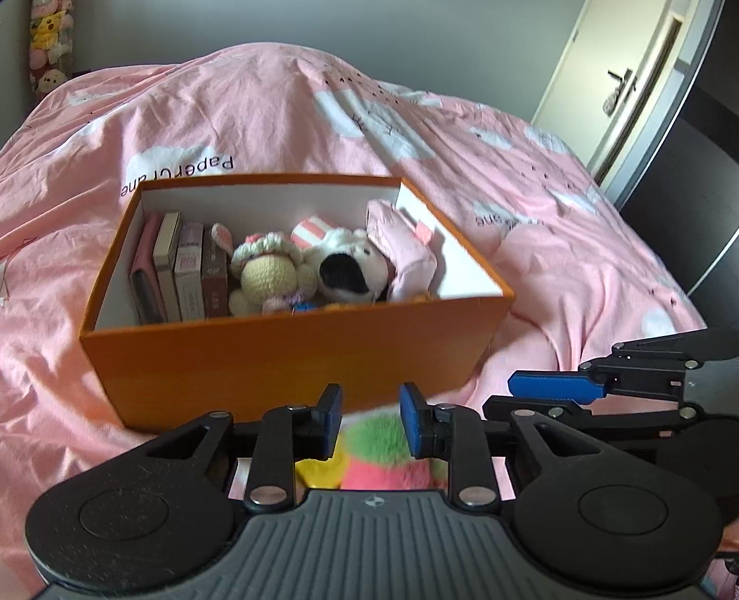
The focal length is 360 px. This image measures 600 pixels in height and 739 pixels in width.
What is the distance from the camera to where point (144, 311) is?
0.278 metres

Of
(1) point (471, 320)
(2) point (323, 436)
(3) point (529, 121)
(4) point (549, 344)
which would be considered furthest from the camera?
(3) point (529, 121)

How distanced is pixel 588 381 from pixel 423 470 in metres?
0.136

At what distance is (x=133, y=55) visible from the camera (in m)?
1.227

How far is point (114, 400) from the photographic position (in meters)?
0.184

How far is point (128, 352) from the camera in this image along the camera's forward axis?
0.165 meters

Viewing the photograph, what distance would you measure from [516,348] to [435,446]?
0.761 ft

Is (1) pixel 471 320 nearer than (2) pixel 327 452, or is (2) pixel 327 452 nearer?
(2) pixel 327 452

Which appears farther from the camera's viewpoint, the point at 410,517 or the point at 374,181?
the point at 374,181

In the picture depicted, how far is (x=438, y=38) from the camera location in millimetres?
1679

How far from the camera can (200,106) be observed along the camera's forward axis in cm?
45.5

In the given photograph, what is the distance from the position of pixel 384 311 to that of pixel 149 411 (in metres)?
0.173

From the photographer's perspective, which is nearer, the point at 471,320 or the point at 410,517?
the point at 410,517

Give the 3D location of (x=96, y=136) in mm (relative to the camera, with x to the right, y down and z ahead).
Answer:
(-407, -246, 371)

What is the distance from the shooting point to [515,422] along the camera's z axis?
0.090 m

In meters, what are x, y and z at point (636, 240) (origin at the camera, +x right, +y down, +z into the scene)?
(0.677, -0.154, 0.708)

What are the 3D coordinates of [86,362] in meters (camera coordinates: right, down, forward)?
(-0.246, 0.052, 0.233)

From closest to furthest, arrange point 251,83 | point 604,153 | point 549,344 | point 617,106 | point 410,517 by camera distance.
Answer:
point 410,517 < point 549,344 < point 251,83 < point 617,106 < point 604,153

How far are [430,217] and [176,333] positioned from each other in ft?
0.886

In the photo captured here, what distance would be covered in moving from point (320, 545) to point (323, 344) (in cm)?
16.9

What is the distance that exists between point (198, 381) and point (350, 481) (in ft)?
0.417

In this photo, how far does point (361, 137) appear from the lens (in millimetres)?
535

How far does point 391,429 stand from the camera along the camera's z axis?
241 mm
